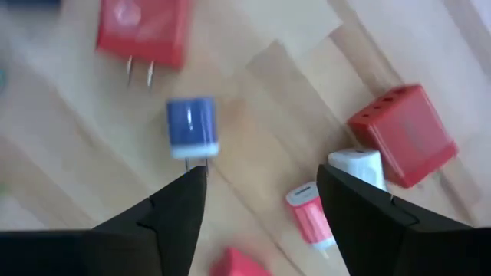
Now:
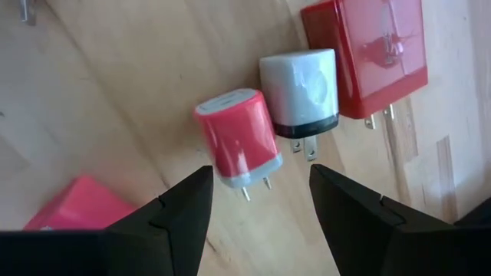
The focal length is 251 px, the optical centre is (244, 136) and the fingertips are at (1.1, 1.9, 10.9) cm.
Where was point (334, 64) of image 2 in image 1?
[380, 159]
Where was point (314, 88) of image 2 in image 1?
[367, 177]
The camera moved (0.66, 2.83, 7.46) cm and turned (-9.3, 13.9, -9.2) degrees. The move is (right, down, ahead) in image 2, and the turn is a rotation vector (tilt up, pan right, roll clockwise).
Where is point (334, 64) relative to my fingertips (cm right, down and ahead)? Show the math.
In image 1: (380, 159)
Lens distortion: small
With the camera's turn undone = (380, 159) rotated by (9.3, -13.9, 9.2) degrees = (307, 133)
Parallax in y = 133 - 64 = 69 px
Pixels from centre = 133 - 136 = -3 px
Depth = (focal length · move down - pixels from centre · move ahead) / parallax = (251 · 2.83 - (-3) · 7.46) / 69 = (710.33 - (-22.38)) / 69 = 732.71 / 69 = 10.6 cm
Right of the camera = (x - centre x) · depth / focal length = (334 - 244) · 10.6 / 251 = 3.8 cm
Down from the camera = (y - centre y) · depth / focal length = (64 - 136) · 10.6 / 251 = -3.0 cm
Offset = (right, down, depth) - fingertips = (3.8, -3.0, 10.6) - (1.1, 1.9, 10.9) = (2.7, -4.9, -0.3) cm
Would closing now pinch that exact spot? no
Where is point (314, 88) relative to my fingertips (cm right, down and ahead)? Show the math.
In image 1: (367, 177)
Lens distortion: small
With the camera's turn undone = (367, 177) rotated by (9.3, -13.9, 9.2) degrees = (293, 147)
Parallax in y = 147 - 88 = 59 px
Pixels from centre = 147 - 136 = 11 px
Depth = (focal length · move down - pixels from centre · move ahead) / parallax = (251 · 2.83 - 11 · 7.46) / 59 = (710.33 - 82.06) / 59 = 628.27 / 59 = 10.6 cm
Right of the camera = (x - centre x) · depth / focal length = (314 - 244) · 10.6 / 251 = 3.0 cm
Down from the camera = (y - centre y) · depth / focal length = (88 - 136) · 10.6 / 251 = -2.0 cm
Offset = (right, down, depth) - fingertips = (3.0, -2.0, 10.6) - (1.1, 1.9, 10.9) = (1.9, -3.9, -0.3) cm
Would closing now pinch that exact spot? no
